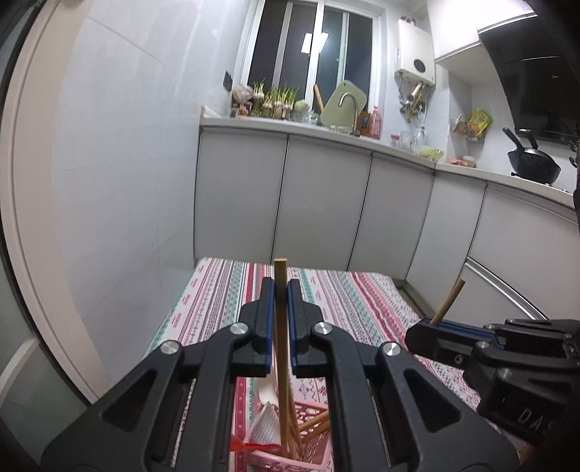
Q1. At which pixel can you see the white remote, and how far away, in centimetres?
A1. not in this picture

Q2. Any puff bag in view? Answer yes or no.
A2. no

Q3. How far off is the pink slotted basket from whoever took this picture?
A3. 23.1 centimetres

